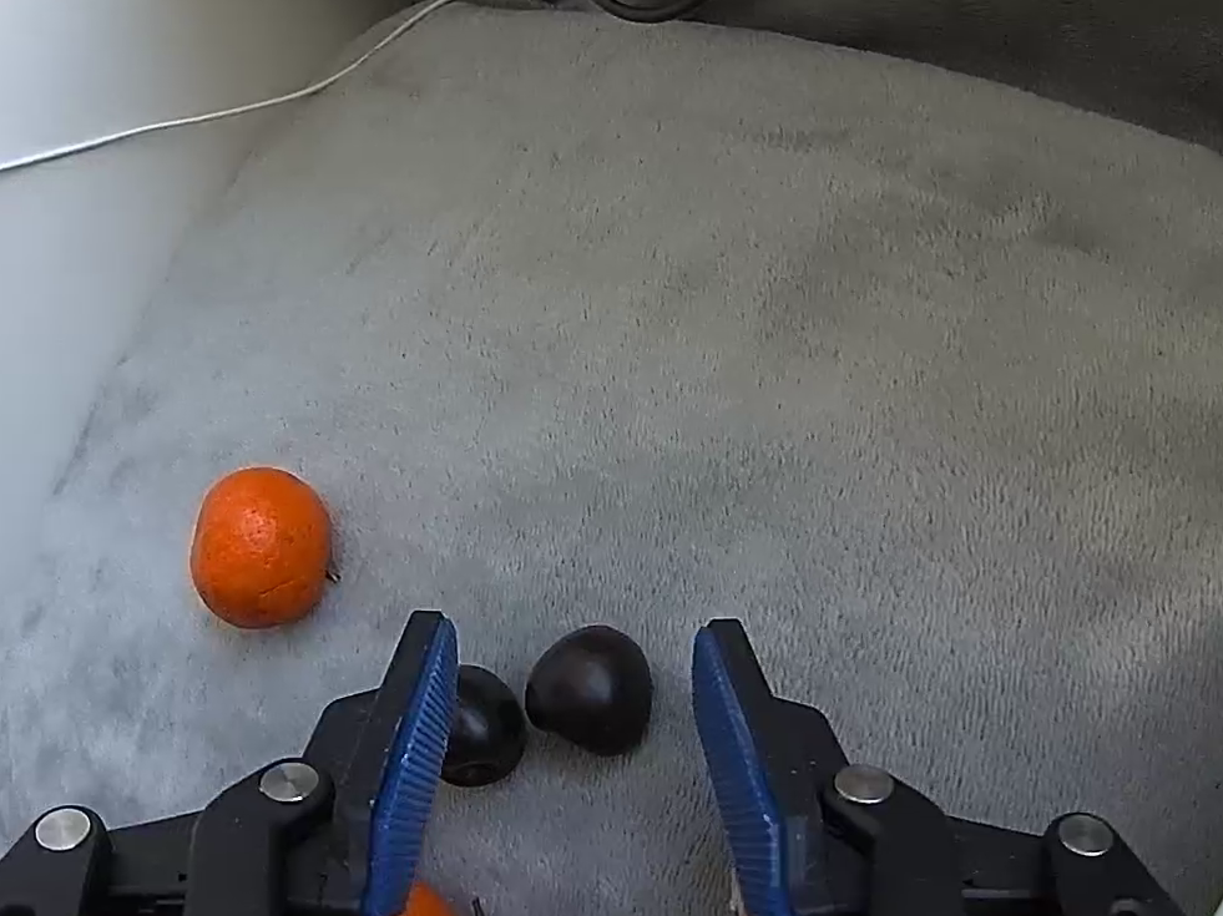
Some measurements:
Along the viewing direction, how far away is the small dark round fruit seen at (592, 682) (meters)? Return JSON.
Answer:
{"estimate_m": 0.131}
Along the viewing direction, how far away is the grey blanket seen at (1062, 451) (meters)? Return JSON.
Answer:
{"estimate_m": 0.115}
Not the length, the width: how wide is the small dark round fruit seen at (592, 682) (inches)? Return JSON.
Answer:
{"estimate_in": 0.9}
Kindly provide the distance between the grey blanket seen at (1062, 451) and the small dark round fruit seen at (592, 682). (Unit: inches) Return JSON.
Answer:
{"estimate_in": 3.7}
